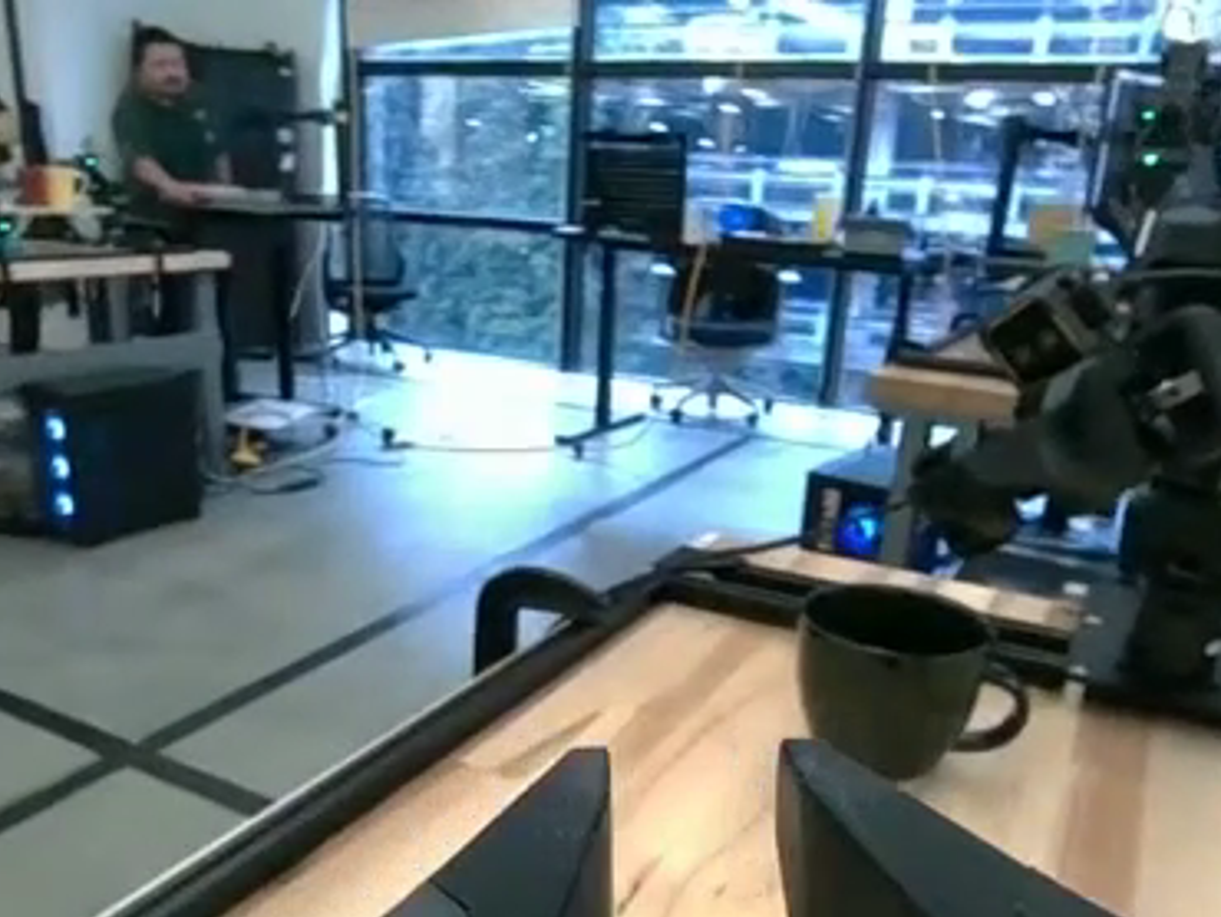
[request] Measure the width of the black mug seen at 899,664 from the image.
(A) 123mm
(B) 65mm
[reply] A
[request] What's the range from the camera to the black mug seen at 899,664?
(A) 279mm
(B) 2559mm
(C) 1222mm
(D) 583mm
[reply] D
